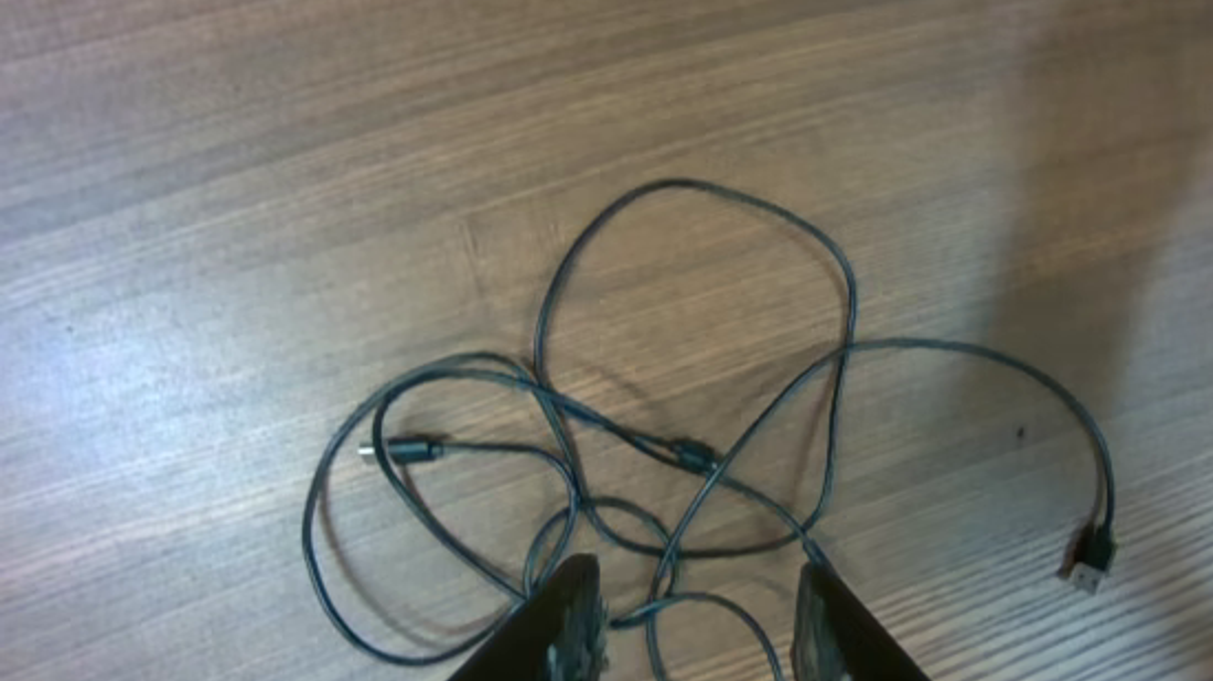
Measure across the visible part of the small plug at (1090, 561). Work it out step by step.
Actual size ≈ 3.1 cm
Endpoints: (1078, 587), (1105, 532)
Size in pixels = √((1105 - 1078)² + (587 - 532)²) = 61 px
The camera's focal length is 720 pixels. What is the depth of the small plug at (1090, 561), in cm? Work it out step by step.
Distance = focal length · actual size / size in pixels = 720 · 3.1 / 61 = 36.6 cm
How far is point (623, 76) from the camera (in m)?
0.327
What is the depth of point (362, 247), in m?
0.303
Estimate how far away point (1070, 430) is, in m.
0.367
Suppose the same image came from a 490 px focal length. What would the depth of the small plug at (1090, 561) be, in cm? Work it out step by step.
Distance = focal length · actual size / size in pixels = 490 · 3.1 / 61 = 24.9 cm
